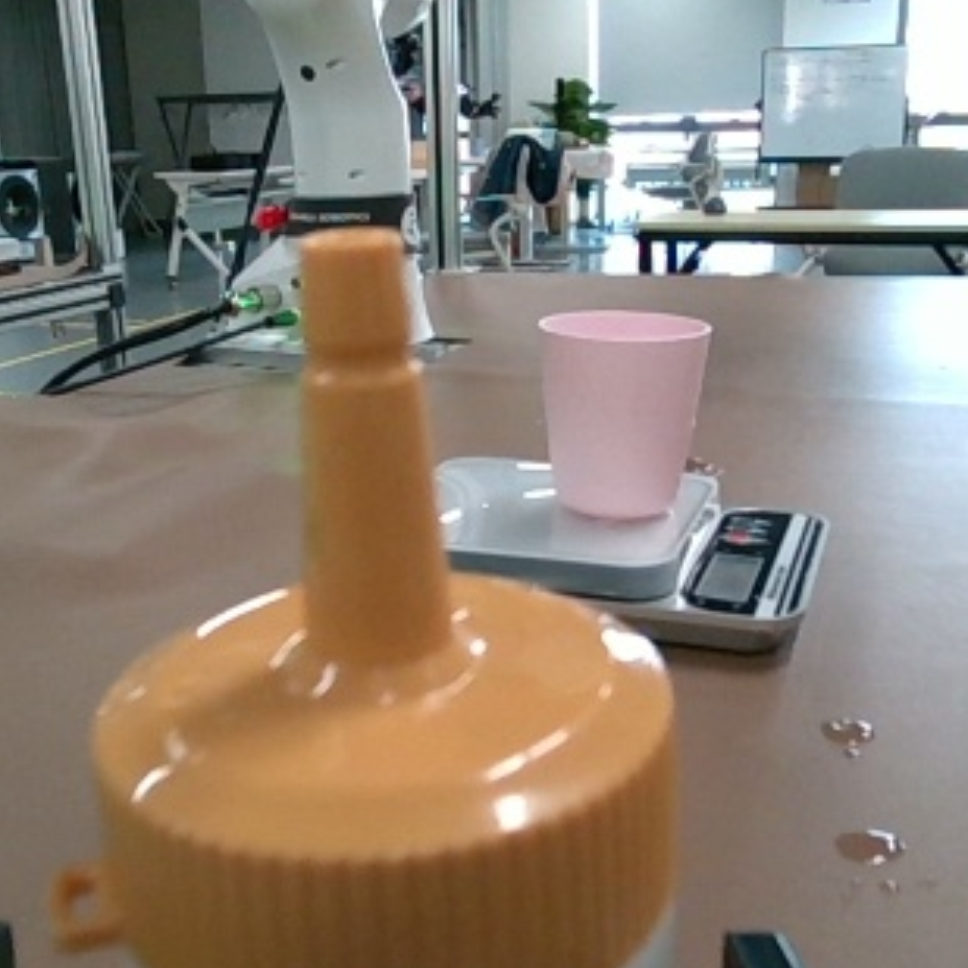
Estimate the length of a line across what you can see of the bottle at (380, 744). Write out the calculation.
Physical size: about 4.7 cm
Endpoints: (92, 744), (675, 744)
Apparent size = 675 - 92 = 583 px
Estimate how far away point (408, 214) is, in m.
1.130
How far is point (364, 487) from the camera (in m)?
0.099
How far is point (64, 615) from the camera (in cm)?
54.6
